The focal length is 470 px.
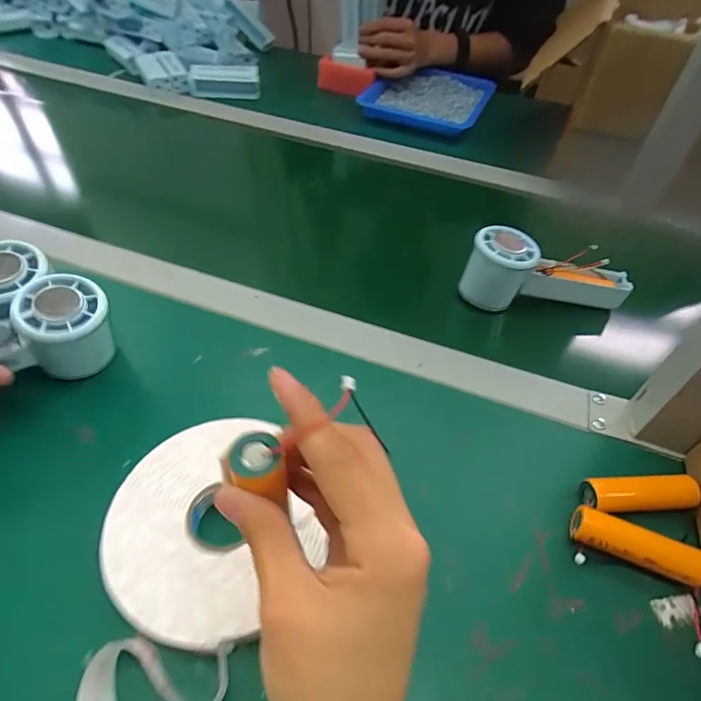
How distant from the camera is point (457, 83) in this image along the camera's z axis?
76.5cm

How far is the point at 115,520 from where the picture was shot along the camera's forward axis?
27.1 centimetres

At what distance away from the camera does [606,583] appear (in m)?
0.283

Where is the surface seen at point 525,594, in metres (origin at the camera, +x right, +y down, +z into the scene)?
(0.103, 0.144, 0.279)

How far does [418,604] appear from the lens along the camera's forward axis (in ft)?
0.508

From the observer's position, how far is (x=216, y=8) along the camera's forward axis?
838mm

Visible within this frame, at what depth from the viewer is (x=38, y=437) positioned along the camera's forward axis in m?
0.324

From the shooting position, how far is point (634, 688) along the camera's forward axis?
0.251 meters

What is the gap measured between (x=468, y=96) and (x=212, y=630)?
0.789 metres

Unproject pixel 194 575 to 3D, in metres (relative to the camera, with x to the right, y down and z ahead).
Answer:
(-0.085, 0.122, 0.256)

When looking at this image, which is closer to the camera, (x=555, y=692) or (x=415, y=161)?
(x=555, y=692)

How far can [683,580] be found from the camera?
277 mm

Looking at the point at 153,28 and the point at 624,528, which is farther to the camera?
the point at 153,28

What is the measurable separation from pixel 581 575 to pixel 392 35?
73.8cm

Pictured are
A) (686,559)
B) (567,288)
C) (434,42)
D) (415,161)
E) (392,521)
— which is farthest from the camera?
(434,42)

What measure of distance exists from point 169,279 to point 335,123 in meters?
0.389

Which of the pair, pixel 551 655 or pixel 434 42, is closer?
pixel 551 655

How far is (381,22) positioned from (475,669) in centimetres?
77.3

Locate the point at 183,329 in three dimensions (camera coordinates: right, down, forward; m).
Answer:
(-0.142, -0.018, 0.400)

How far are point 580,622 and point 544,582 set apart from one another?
1.04 inches

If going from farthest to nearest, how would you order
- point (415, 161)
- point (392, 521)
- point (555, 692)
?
point (415, 161), point (555, 692), point (392, 521)

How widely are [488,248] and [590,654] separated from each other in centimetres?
29.8

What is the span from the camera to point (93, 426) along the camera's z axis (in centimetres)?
33.5
